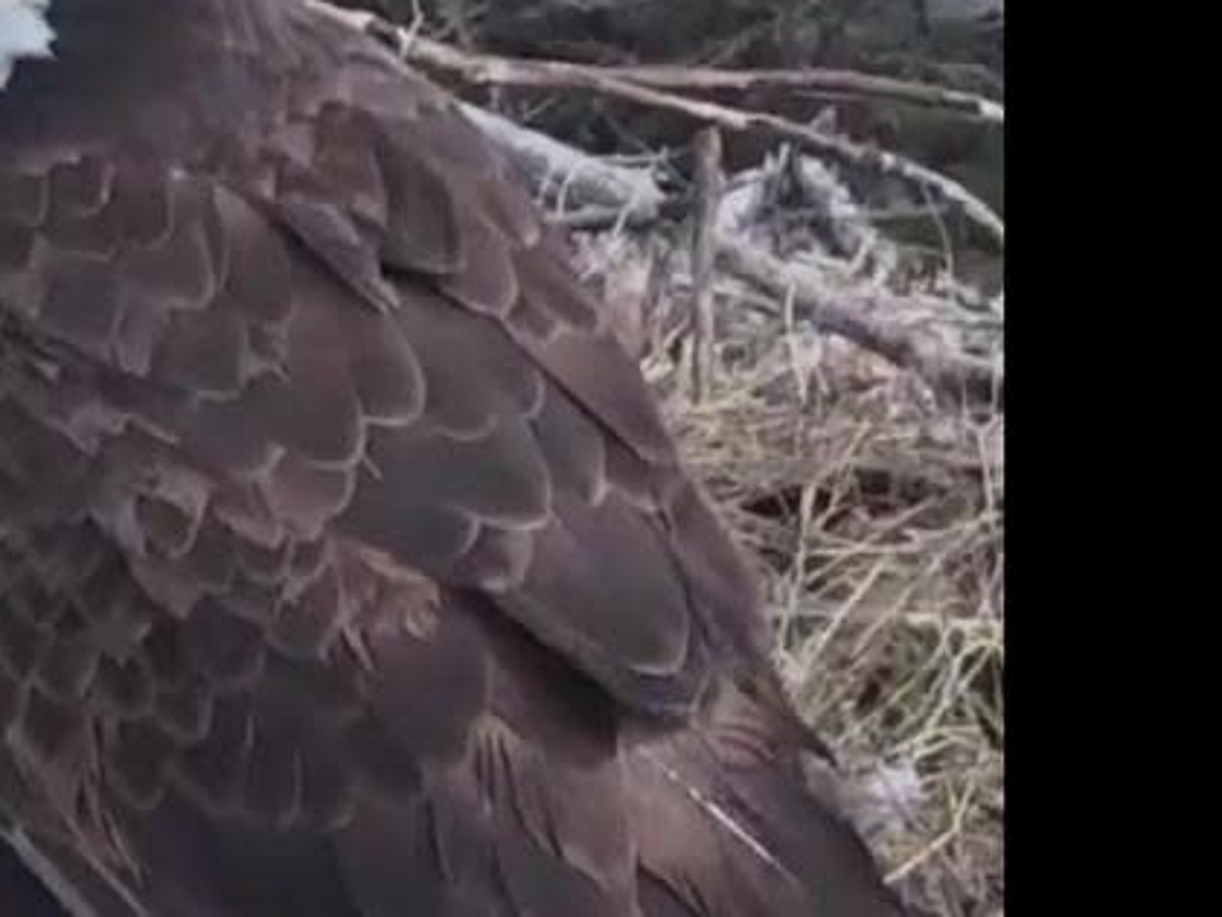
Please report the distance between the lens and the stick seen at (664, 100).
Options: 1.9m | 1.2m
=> 1.9m
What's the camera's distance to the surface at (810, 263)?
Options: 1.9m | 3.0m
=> 1.9m
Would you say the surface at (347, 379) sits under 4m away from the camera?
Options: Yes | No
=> Yes
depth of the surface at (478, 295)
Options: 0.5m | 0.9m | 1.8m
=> 1.8m
